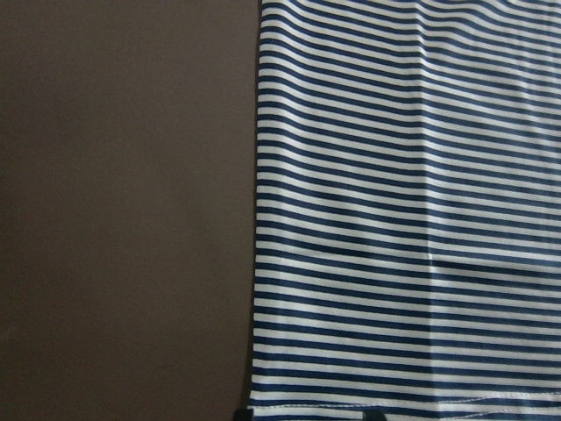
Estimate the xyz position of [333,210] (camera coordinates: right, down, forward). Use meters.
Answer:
(0.026, -0.001, 0.200)

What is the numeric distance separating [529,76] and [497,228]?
0.099 m

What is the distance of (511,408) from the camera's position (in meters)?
0.199

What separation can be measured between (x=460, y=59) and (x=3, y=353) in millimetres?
270

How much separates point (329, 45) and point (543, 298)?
6.93 inches

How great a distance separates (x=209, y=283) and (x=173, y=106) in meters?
0.084

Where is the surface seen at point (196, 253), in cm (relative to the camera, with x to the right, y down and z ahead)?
(-3.8, 1.8, 18.3)

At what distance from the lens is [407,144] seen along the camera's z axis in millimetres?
216

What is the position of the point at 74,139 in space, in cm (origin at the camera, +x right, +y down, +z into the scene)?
(-9.1, -3.3, 18.1)

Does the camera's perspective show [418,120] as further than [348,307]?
Yes

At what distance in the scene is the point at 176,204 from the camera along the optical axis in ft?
0.604

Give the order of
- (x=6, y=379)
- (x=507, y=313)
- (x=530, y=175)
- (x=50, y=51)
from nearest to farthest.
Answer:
(x=6, y=379), (x=50, y=51), (x=507, y=313), (x=530, y=175)

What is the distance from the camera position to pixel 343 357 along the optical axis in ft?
0.616

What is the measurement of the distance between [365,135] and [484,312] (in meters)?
0.108

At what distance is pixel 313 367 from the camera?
0.606 ft

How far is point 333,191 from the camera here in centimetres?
20.2

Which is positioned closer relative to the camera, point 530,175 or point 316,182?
point 316,182

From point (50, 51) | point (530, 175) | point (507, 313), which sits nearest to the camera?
point (50, 51)

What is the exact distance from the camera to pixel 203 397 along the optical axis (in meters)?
0.174

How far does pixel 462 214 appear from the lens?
8.43 inches

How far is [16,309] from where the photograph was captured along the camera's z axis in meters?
0.167

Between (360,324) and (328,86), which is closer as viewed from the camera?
(360,324)

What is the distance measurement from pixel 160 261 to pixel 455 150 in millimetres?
163
